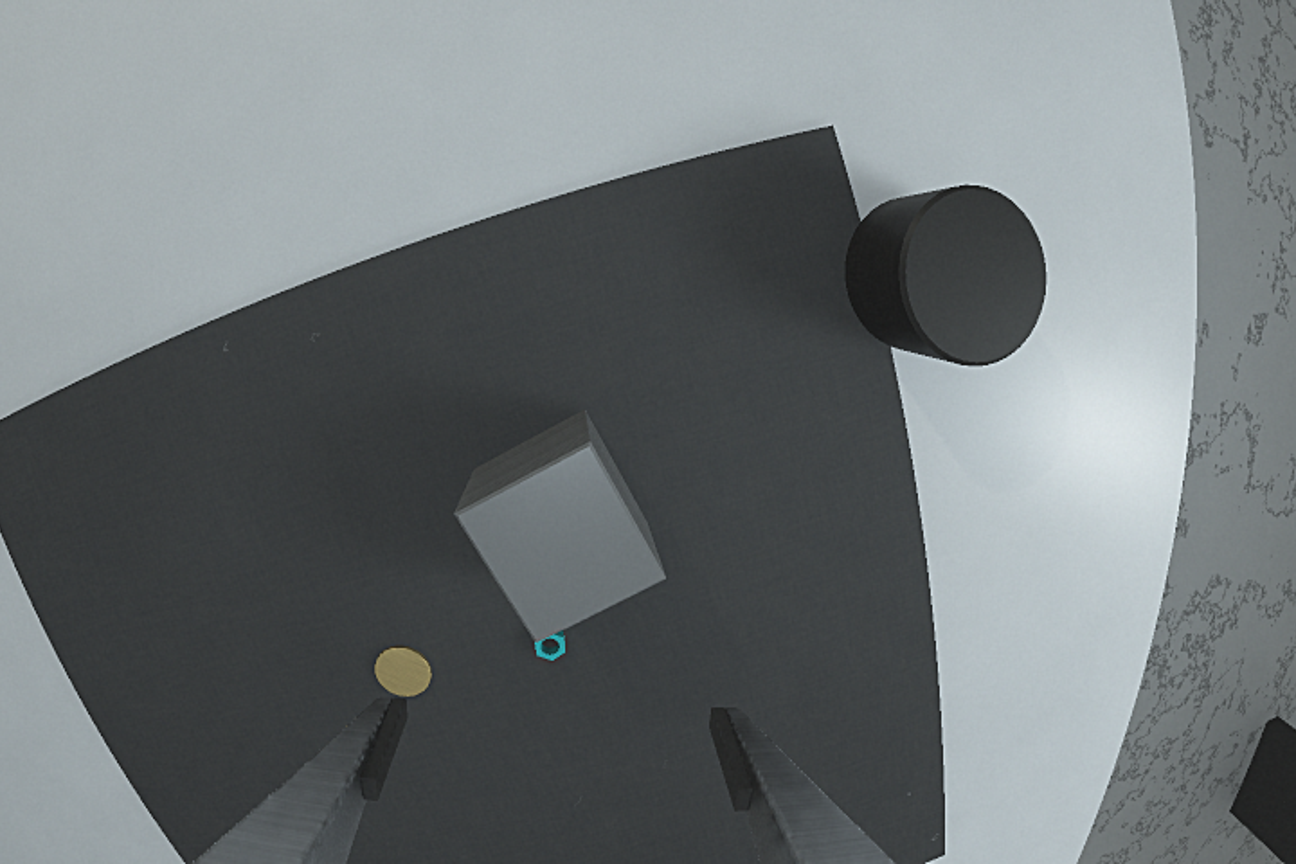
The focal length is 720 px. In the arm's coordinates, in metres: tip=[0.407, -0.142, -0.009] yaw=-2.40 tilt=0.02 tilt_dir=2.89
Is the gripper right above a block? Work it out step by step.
Block: at (558, 528)
Where the gripper would land: (559, 570)
Error right in the image ≈ 0.000 m
Error up in the image ≈ 0.011 m
Image right, in the arm's axes = (cos(yaw), sin(yaw)) = (cos(-2.40), sin(-2.40)) = (-0.737, -0.675)
Image up, in the arm's axes = (-sin(yaw), cos(yaw)) = (0.675, -0.737)
Move = error right · image right + error up · image up = 0.000 · (-0.737, -0.675) + 0.011 · (0.675, -0.737) = (0.007, -0.008) m
Goal = tip + move = (0.407, -0.142) + (0.007, -0.008) = (0.414, -0.150) m
Length of the move = √(0.007² + (-0.008)²) = 0.011 m
Lined up (within 0.02 m)? 0.011 < 0.02, so yes
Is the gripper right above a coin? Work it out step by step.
Coin: at (404, 670)
Where the gripper would land: (559, 570)
Error right in the image ≈ -0.053 m
Error up in the image ≈ -0.059 m
Image right, in the arm's axes = (cos(yaw), sin(yaw)) = (cos(-2.40), sin(-2.40)) = (-0.737, -0.675)
Image up, in the arm's axes = (-sin(yaw), cos(yaw)) = (0.675, -0.737)
Move = error right · image right + error up · image up = -0.053 · (-0.737, -0.675) + (-0.059) · (0.675, -0.737) = (-0.001, 0.079) m
Goal = tip + move = (0.407, -0.142) + (-0.001, 0.079) = (0.406, -0.063) m
Length of the move = √((-0.001)² + 0.079²) = 0.079 m
Lined up (within 0.02 m)? 0.079 ≥ 0.02, so no
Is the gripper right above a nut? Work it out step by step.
Nut: at (553, 650)
Where the gripper would land: (559, 570)
Error right in the image ≈ -0.001 m
Error up in the image ≈ -0.048 m
Image right, in the arm's axes = (cos(yaw), sin(yaw)) = (cos(-2.40), sin(-2.40)) = (-0.737, -0.675)
Image up, in the arm's axes = (-sin(yaw), cos(yaw)) = (0.675, -0.737)
Move = error right · image right + error up · image up = -0.001 · (-0.737, -0.675) + (-0.048) · (0.675, -0.737) = (-0.032, 0.036) m
Goal = tip + move = (0.407, -0.142) + (-0.032, 0.036) = (0.375, -0.106) m
Length of the move = √((-0.032)² + 0.036²) = 0.048 m
Lined up (within 0.02 m)? 0.048 ≥ 0.02, so no
